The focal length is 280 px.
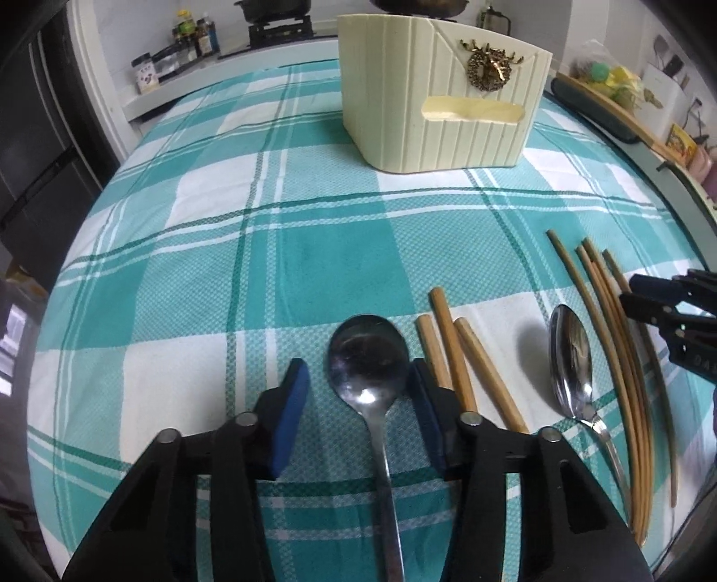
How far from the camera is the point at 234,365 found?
123 mm

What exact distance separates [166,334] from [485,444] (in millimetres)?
161

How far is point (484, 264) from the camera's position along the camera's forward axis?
150 mm

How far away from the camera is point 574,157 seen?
0.234 m

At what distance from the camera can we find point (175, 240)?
0.169 metres

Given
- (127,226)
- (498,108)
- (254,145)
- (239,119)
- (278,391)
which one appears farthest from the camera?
(239,119)

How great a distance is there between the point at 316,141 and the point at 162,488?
26.6 cm

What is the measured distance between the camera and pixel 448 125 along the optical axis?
0.161 meters

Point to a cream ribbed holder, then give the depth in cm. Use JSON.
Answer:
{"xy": [429, 103], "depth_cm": 14.6}

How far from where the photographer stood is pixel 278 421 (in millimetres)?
75

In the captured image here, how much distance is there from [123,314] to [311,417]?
0.147 metres

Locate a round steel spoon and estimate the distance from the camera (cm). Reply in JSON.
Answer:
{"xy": [368, 358], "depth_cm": 10.7}

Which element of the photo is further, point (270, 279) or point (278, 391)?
point (270, 279)

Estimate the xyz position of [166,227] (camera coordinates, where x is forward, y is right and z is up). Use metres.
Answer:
(0.177, -0.151, 0.055)

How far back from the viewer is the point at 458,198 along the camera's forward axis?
180 millimetres

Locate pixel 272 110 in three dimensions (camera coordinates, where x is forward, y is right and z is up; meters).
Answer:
(0.282, -0.107, 0.237)

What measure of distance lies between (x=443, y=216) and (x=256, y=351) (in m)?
0.139

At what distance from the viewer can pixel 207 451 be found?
6.4cm

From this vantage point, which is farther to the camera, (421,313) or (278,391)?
(421,313)
